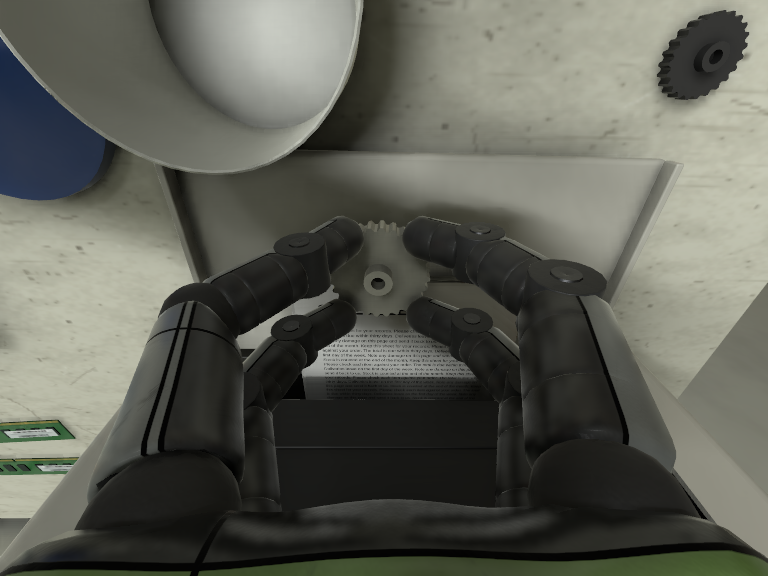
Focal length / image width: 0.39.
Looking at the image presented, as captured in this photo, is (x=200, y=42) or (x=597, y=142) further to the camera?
(x=597, y=142)

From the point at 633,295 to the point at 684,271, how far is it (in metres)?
0.035

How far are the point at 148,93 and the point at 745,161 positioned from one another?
32.0 cm

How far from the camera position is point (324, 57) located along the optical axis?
0.161 m

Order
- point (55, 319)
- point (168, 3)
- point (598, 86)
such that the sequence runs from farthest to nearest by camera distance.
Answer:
point (55, 319) > point (598, 86) > point (168, 3)

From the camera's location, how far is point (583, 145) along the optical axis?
0.186 m

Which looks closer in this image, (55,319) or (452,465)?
(452,465)

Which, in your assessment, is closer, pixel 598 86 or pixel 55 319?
pixel 598 86

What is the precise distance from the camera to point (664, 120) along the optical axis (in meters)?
0.180

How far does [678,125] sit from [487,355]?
0.187m

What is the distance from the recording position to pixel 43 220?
20.5 cm

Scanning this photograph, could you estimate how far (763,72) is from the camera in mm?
169

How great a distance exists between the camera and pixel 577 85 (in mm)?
170

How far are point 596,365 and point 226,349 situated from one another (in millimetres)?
68

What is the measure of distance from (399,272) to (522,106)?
0.121 m

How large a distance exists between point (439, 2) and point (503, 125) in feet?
0.216

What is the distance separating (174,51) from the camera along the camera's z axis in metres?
0.159

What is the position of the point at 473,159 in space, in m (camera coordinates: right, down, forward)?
(0.045, -0.065, 0.162)

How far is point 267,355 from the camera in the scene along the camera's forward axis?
112 millimetres

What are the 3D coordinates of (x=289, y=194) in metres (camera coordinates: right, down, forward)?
(-0.050, -0.049, 0.170)

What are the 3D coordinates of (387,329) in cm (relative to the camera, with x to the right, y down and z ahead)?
(0.2, 2.7, 20.7)

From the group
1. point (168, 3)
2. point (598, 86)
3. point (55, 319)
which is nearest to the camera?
point (168, 3)

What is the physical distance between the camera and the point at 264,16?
15.2cm
